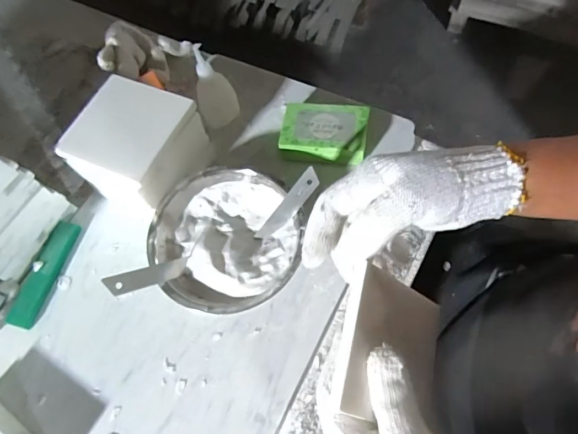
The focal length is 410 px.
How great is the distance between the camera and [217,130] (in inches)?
18.60

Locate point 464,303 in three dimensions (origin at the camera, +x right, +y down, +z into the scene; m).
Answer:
(0.215, 0.105, 0.495)

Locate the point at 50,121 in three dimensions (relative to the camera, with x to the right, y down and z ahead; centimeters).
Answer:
(-31.1, -12.5, 52.9)

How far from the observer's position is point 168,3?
142.3 centimetres

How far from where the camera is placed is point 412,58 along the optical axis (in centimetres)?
158.6

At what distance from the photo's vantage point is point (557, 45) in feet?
4.689

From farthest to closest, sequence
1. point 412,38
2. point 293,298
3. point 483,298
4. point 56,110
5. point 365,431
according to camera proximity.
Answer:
1. point 412,38
2. point 56,110
3. point 483,298
4. point 293,298
5. point 365,431

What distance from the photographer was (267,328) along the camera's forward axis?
0.383m

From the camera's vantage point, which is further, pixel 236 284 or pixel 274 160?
pixel 274 160

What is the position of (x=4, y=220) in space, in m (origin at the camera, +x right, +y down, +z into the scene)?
(-0.267, 0.003, 0.381)

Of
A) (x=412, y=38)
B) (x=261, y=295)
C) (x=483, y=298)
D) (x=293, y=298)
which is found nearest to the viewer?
(x=261, y=295)

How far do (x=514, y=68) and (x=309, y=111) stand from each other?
4.530ft

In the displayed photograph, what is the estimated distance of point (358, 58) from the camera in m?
1.541

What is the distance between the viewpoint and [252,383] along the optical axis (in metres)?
0.367

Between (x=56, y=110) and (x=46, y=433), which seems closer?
(x=46, y=433)

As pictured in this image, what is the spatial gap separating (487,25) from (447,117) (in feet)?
1.423

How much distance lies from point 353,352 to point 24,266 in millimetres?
357

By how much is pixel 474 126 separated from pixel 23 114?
51.56 inches

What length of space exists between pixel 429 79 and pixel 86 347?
145.9 cm

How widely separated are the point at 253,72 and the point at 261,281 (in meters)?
0.291

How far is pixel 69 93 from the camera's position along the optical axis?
54.7 cm

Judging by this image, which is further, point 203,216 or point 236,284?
point 203,216

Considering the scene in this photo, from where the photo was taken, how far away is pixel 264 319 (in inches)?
15.22
